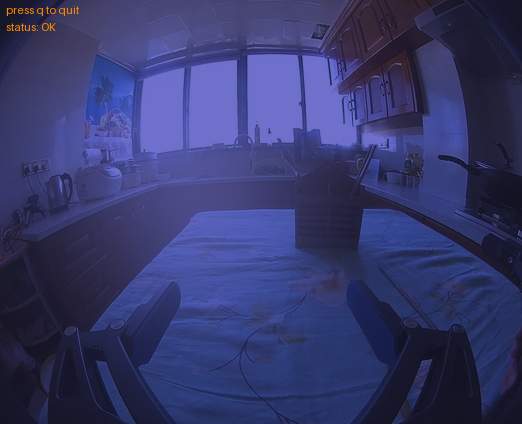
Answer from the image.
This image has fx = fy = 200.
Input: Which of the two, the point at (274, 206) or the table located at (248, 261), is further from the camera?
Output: The point at (274, 206) lies farther out.
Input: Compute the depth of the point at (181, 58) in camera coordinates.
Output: Estimated at 1.622 meters.
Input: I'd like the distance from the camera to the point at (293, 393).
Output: 0.147 meters or so.
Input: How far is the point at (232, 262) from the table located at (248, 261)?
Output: I'd say 0.033 meters.
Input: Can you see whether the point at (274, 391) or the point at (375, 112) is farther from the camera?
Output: The point at (375, 112), by depth.
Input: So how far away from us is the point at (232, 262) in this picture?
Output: About 0.400 meters.
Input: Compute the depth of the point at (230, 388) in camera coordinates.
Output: The point at (230, 388) sits about 0.155 meters away.
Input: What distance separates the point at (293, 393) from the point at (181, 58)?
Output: About 2.704 meters, straight-line.
